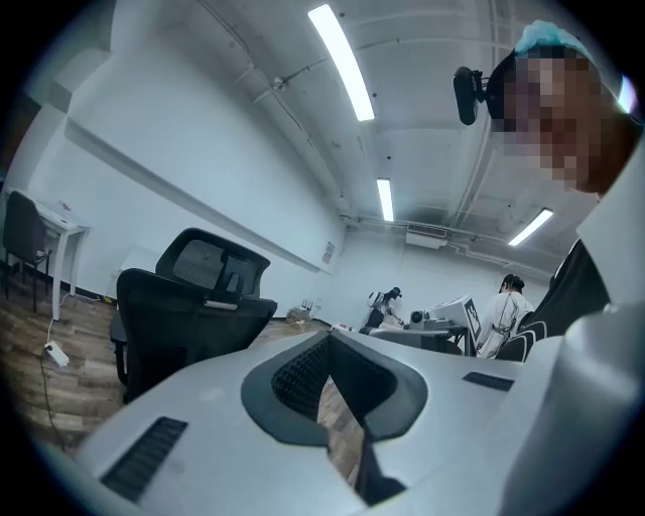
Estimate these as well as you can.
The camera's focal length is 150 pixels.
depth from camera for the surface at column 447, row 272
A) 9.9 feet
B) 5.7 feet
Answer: A
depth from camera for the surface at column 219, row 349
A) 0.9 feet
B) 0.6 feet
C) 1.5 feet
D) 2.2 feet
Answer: C
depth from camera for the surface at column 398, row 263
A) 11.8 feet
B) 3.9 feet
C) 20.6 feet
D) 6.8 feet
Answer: A
